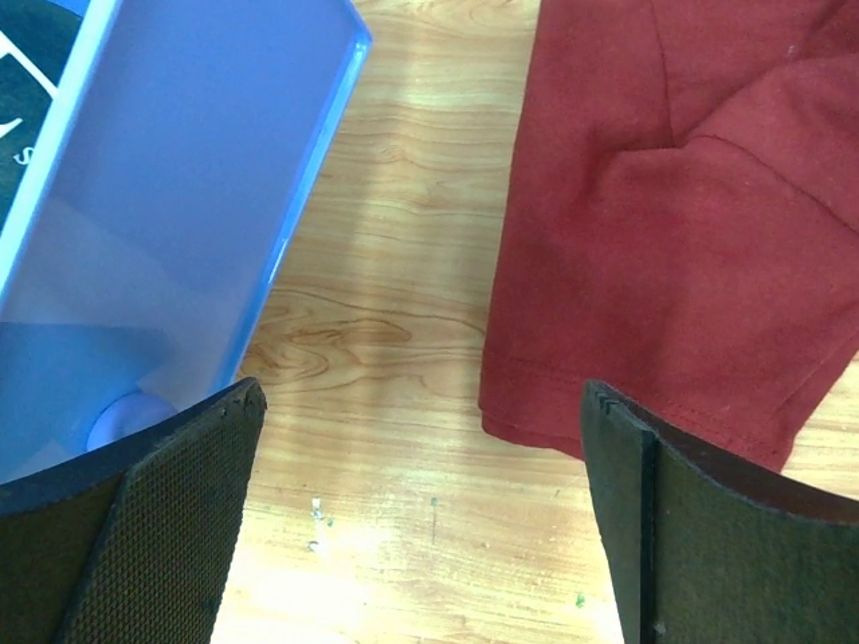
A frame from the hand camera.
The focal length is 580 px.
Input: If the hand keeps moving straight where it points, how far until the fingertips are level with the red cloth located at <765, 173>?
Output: 0.074 m
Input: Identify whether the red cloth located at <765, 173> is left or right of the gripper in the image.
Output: right
